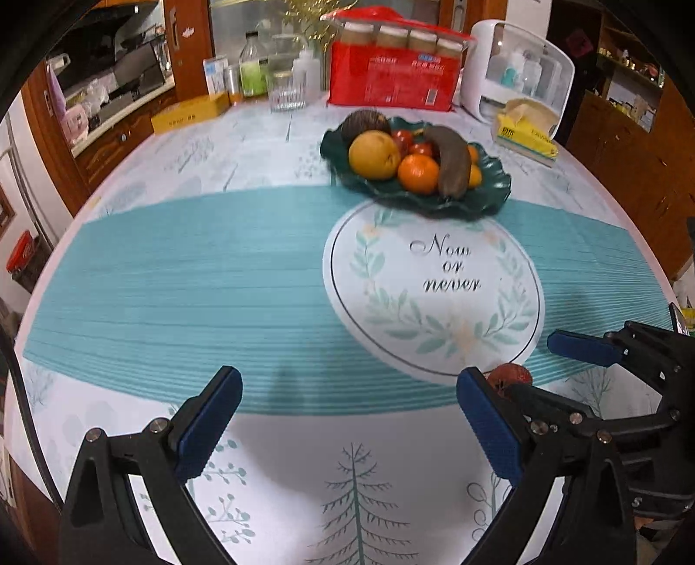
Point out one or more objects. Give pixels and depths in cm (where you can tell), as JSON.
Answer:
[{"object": "dark green plate", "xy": [492, 196], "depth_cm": 26.0}, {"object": "lychee", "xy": [511, 377], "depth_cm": 13.1}, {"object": "yellow box", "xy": [191, 113], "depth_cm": 44.0}, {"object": "yellow tissue pack", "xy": [527, 135], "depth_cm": 36.9}, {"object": "glass", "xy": [287, 93]}, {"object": "white lidded container", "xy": [513, 74]}]

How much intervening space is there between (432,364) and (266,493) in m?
0.131

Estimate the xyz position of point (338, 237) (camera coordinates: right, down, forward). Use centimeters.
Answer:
(-0.7, -3.9, 22.9)

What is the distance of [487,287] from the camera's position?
203 mm

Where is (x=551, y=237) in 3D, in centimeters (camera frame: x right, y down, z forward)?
(24.7, -5.7, 25.3)

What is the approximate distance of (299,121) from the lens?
0.412 meters

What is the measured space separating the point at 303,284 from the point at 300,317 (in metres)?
0.028

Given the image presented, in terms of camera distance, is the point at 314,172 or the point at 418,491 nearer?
the point at 418,491

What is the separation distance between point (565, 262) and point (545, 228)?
55mm

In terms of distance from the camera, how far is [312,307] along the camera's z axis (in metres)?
0.187

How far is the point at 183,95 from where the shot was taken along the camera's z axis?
20.71 inches

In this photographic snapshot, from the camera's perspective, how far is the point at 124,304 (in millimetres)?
180

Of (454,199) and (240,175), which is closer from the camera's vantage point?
(454,199)

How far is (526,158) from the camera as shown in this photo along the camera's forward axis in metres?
0.395

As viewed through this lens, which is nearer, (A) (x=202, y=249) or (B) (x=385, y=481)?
(B) (x=385, y=481)

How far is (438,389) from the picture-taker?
0.501 feet

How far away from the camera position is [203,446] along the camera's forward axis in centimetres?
6.9

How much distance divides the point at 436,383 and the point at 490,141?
1.603 ft
